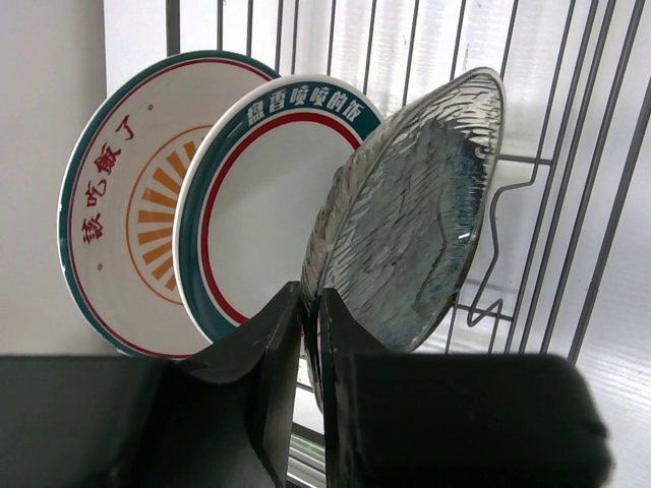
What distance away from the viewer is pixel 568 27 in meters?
0.247

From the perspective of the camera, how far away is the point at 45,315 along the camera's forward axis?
17.92 inches

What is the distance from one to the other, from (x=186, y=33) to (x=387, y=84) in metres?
0.205

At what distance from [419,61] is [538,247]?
6.25 inches

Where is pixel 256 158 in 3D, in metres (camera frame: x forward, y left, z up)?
(0.222, 0.038, 0.050)

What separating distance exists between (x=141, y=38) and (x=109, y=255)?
0.287 m

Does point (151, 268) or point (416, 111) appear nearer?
point (416, 111)

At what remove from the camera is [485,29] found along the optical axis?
0.266 metres

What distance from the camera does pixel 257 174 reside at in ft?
0.745

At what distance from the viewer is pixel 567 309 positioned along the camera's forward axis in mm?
283

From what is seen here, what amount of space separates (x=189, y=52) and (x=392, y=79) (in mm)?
153

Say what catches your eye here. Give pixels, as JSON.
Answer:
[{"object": "grey plate", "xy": [416, 215]}]

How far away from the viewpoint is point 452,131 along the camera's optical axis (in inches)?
8.30

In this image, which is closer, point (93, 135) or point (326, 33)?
point (93, 135)

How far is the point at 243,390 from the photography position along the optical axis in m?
0.064

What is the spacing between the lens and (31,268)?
42.9cm

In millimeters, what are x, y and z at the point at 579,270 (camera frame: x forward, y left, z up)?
(274, -176, -16)

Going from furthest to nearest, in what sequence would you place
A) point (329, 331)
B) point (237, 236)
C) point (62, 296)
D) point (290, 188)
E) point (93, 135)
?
point (62, 296), point (290, 188), point (237, 236), point (93, 135), point (329, 331)
